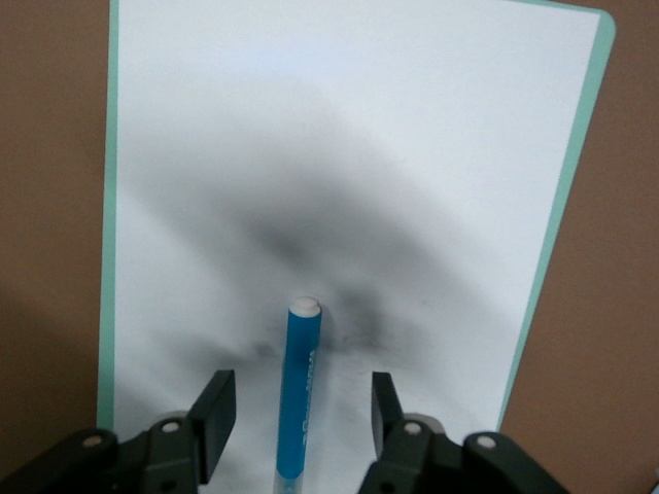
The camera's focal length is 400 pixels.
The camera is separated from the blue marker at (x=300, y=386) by 0.199 m.
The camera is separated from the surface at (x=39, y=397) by 0.219 m.
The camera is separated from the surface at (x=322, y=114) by 0.183 m.
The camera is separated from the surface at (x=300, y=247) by 0.197 m.
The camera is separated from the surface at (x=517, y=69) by 0.178 m.
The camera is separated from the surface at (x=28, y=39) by 0.179 m.
